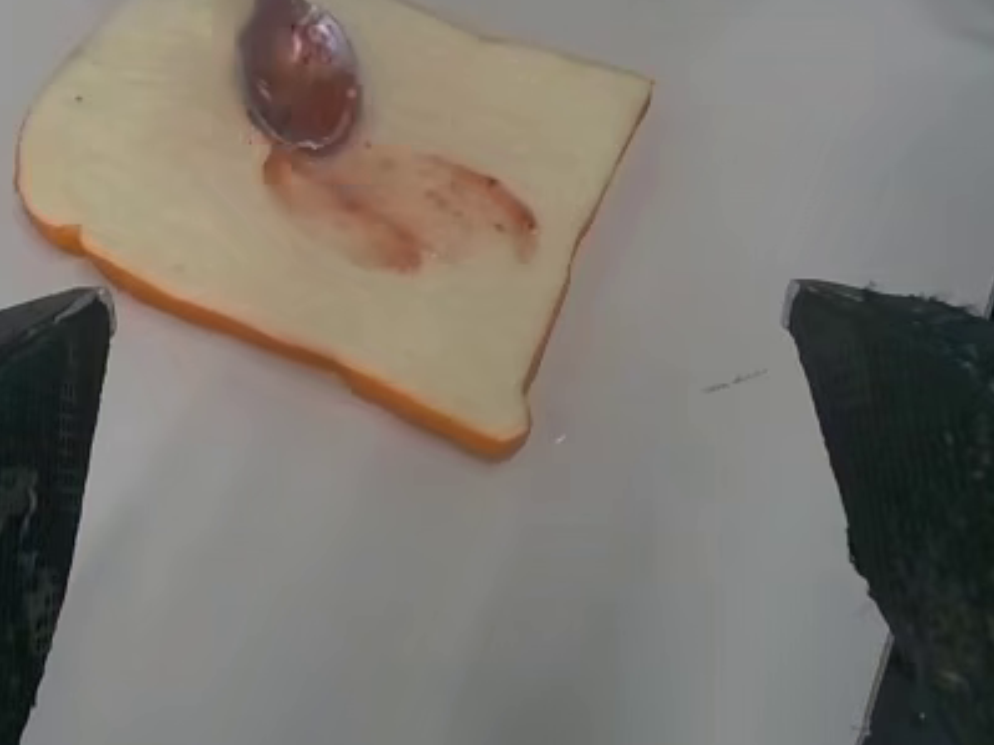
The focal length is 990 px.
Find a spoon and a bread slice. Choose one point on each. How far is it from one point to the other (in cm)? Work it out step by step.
Spoon: at (297, 56), depth ≈ 23.2 cm
Bread slice: at (402, 262), depth ≈ 21.3 cm
Gap in the image plane ≈ 5.4 cm
Depth gap = 23.2 - 21.3 = 1.9 cm
Straight-line distance = √(gap in the image plane² + depth gap²) = √(5.4² + 1.9²) = 5.7 cm
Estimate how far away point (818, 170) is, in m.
0.244
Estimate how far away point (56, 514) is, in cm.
8.3
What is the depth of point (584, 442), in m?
0.197
